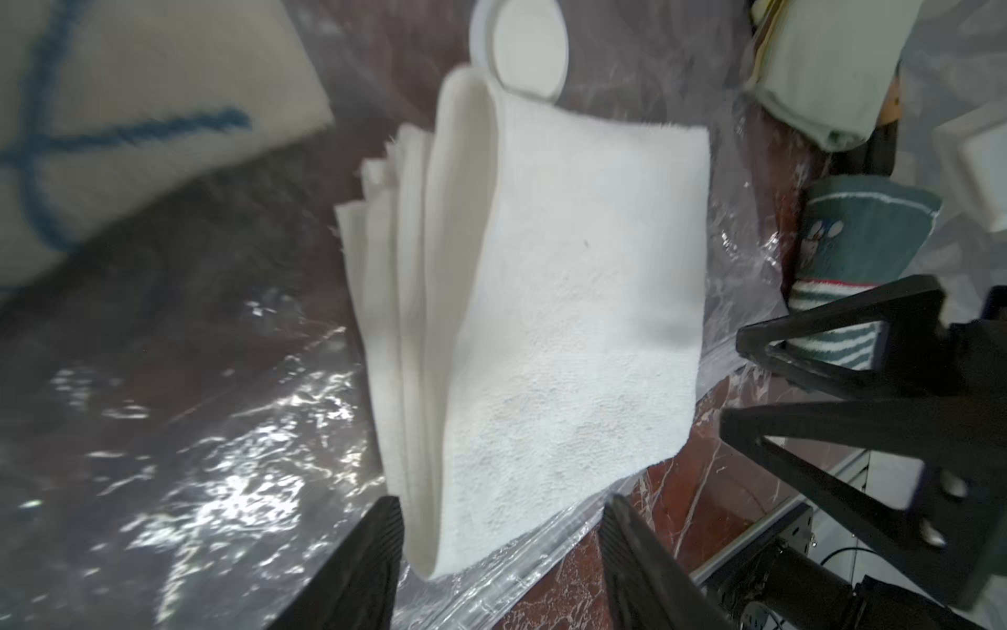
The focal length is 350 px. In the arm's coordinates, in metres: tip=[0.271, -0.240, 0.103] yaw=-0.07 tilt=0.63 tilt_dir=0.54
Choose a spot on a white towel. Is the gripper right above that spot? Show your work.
White towel: at (526, 252)
Going straight down, the gripper lands at: (438, 439)
Error right in the image ~ 0.036 m
Error up in the image ~ 0.066 m
Image right, in the arm's axes = (cos(yaw), sin(yaw)) = (cos(-0.07), sin(-0.07)) = (0.998, -0.070)
Image up, in the arm's axes = (-sin(yaw), cos(yaw)) = (0.070, 0.998)
Move = error right * image right + error up * image up = 0.036 * (0.998, -0.070) + 0.066 * (0.070, 0.998) = (0.041, 0.063) m
New position = tip + move = (0.271, -0.240) + (0.041, 0.063) = (0.312, -0.177) m
Length of the move = sqrt(0.041**2 + 0.063**2) = 0.075 m
Lined up (within 0.02 m)? 0.075 >= 0.02, so no
